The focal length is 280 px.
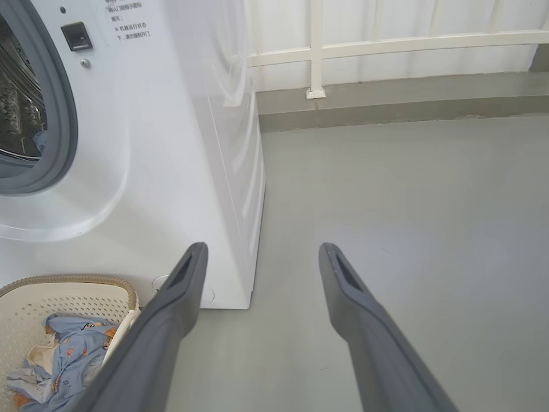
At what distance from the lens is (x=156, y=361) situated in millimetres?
59

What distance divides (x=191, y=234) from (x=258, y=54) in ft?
2.650

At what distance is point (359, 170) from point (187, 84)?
64.5 centimetres

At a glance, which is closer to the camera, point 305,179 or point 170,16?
point 170,16

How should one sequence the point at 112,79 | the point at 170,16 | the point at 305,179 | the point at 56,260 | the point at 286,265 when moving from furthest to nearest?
the point at 305,179 > the point at 286,265 > the point at 56,260 > the point at 112,79 > the point at 170,16

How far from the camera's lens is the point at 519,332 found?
1.464 ft

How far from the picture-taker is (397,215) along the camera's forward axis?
2.167 feet

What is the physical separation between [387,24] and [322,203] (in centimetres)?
68.4

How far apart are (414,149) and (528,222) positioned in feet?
1.113

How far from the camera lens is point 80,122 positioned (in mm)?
280

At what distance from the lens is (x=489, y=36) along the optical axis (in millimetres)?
923

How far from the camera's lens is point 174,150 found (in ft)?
0.907

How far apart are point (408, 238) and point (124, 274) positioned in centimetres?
54.3

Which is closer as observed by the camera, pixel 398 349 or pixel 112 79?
pixel 398 349

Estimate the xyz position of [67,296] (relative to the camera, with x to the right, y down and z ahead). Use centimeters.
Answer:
(-35.5, 15.5, 45.3)

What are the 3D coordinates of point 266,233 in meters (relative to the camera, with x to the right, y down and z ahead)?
(-0.020, 0.063, 0.650)

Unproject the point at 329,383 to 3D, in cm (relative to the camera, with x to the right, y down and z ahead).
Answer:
(7.8, 25.7, 41.4)

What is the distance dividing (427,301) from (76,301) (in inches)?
23.66

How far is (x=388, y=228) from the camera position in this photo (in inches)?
24.91

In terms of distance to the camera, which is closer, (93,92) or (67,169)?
(93,92)

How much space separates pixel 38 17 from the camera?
214mm

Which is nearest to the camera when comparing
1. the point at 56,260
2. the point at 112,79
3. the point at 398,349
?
the point at 398,349

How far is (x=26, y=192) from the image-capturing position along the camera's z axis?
0.351 meters
